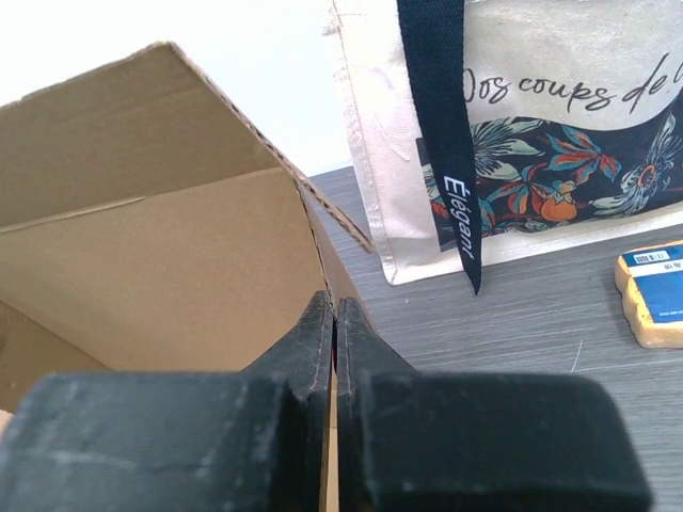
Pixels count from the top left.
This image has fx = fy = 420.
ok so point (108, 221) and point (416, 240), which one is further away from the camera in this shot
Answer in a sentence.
Point (416, 240) lies farther out.
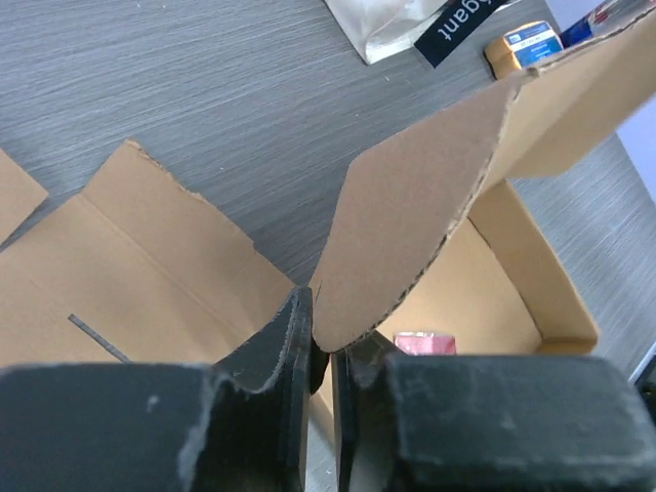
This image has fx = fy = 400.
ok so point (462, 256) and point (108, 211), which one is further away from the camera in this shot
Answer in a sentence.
Point (462, 256) lies farther out.
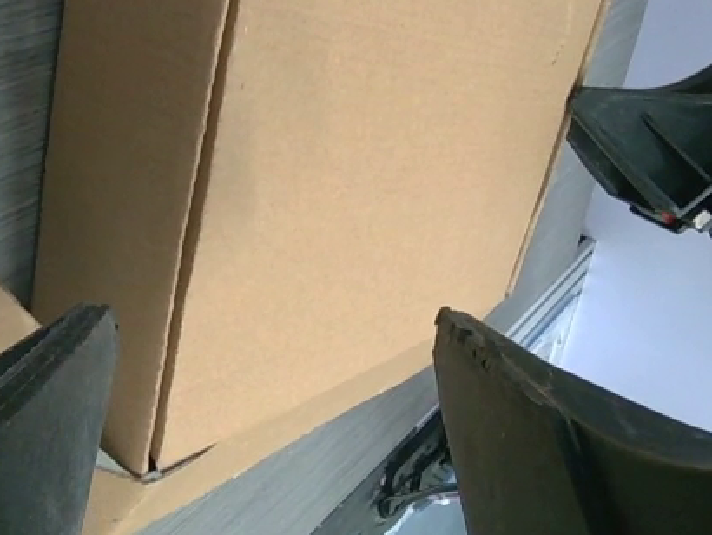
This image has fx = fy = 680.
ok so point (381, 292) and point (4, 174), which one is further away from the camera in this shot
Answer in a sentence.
Point (381, 292) lies farther out.
